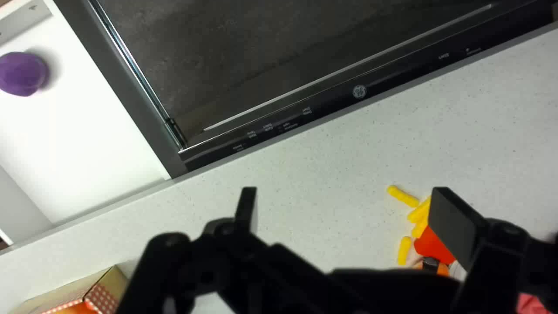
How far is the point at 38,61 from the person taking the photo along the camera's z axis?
1.911ft

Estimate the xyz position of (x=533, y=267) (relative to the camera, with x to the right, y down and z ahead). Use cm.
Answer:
(8.8, 3.8, 11.2)

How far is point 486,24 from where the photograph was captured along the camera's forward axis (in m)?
0.46

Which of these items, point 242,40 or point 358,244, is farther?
point 242,40

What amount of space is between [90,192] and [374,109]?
2.078 ft

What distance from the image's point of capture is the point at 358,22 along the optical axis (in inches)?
46.99

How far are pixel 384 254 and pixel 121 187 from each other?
563mm

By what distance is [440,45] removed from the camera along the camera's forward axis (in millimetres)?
474

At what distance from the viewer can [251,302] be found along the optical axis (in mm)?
99

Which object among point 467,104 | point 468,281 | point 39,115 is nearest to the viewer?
point 468,281

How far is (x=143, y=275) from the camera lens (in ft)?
0.30

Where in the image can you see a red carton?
(436,244)

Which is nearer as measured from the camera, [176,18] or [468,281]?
[468,281]

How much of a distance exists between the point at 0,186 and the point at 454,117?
0.87 m

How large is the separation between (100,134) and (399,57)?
58.6 cm

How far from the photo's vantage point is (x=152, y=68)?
4.329 ft

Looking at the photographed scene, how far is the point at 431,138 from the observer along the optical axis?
45.8cm

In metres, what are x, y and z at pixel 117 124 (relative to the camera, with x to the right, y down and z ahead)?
(-0.326, -0.066, 0.643)
